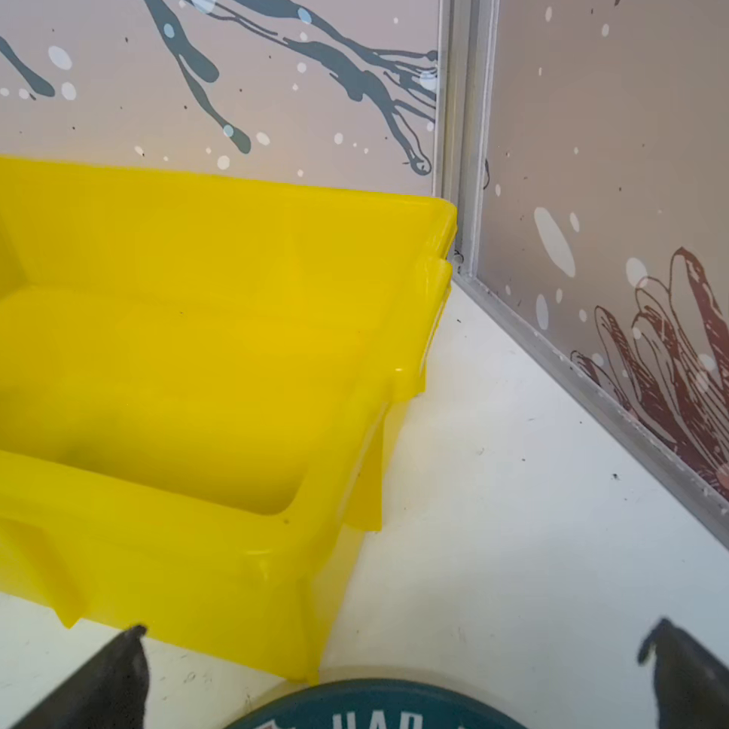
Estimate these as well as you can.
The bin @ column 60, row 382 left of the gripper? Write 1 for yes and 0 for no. 1
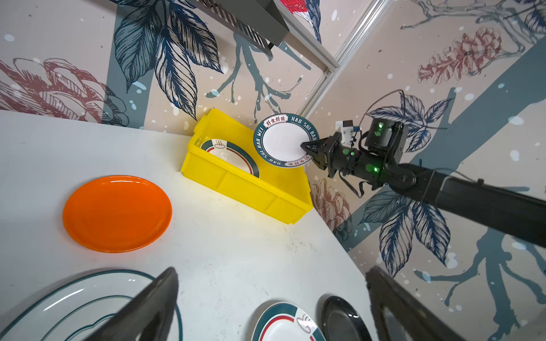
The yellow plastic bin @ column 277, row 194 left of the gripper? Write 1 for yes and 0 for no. 0
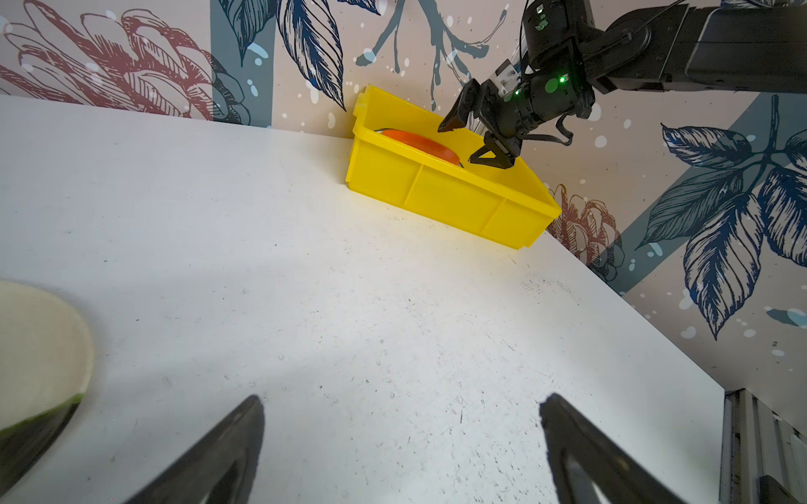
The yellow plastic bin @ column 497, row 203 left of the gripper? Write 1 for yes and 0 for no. 0
